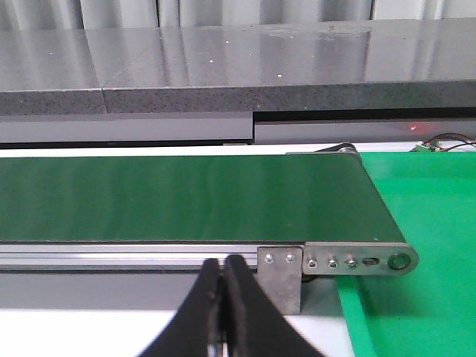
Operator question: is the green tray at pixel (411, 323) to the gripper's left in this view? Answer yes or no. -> no
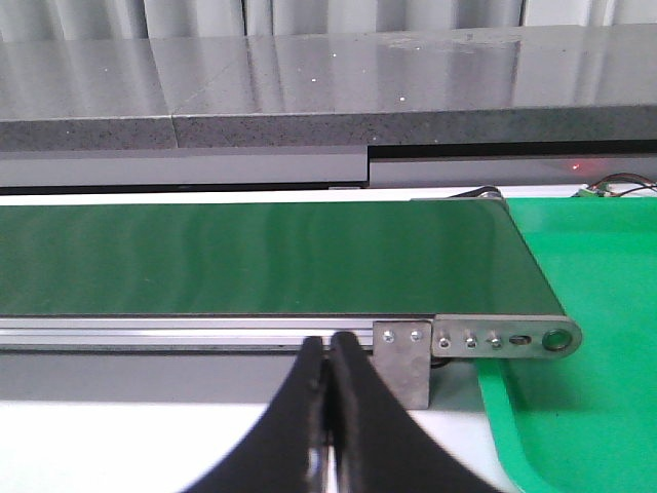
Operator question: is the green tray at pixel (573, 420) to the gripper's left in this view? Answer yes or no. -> no
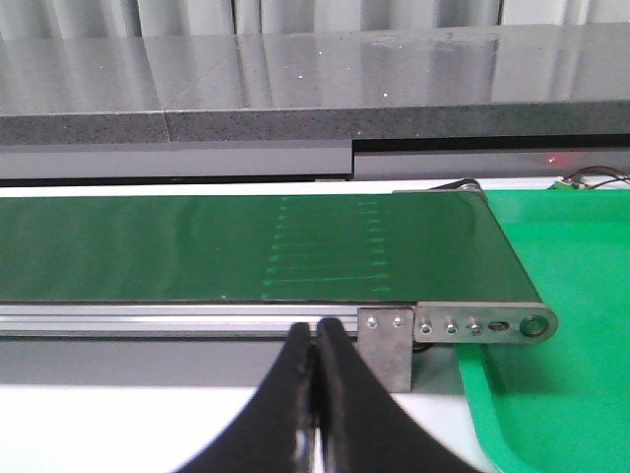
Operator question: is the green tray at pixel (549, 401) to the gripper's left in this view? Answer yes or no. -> no
